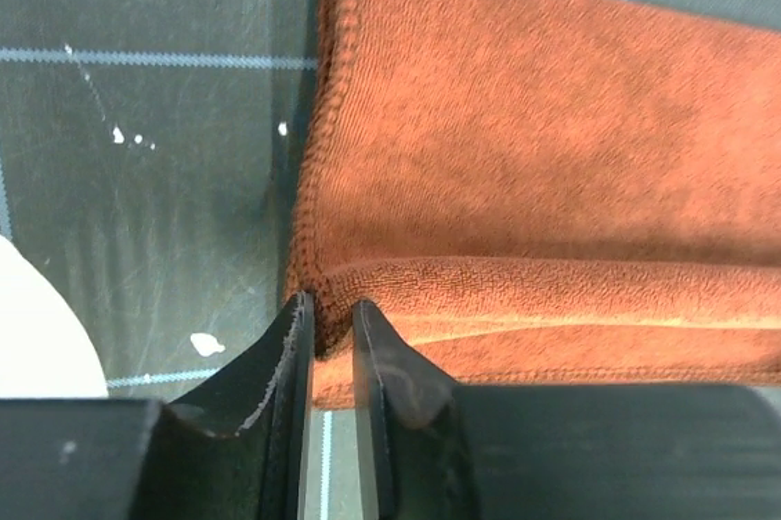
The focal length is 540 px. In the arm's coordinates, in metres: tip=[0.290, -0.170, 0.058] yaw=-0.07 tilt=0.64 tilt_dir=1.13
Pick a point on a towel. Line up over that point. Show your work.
Towel: at (521, 161)
Going straight down, the gripper lands at: (331, 311)
Offset right in the picture ≈ 0.079 m
Offset up in the picture ≈ 0.035 m
Picture right, in the arm's axes = (cos(yaw), sin(yaw)) = (cos(-0.07), sin(-0.07)) = (0.998, -0.070)
Picture up, in the arm's axes = (-sin(yaw), cos(yaw)) = (0.070, 0.998)
Move = offset right × picture right + offset up × picture up = 0.079 × (0.998, -0.070) + 0.035 × (0.070, 0.998) = (0.081, 0.029) m
Target = tip + move = (0.290, -0.170) + (0.081, 0.029) = (0.371, -0.141) m
Length of the move = √(0.081² + 0.029²) = 0.086 m
Lined up before the move (within 0.02 m)? 0.086 ≥ 0.02, so no
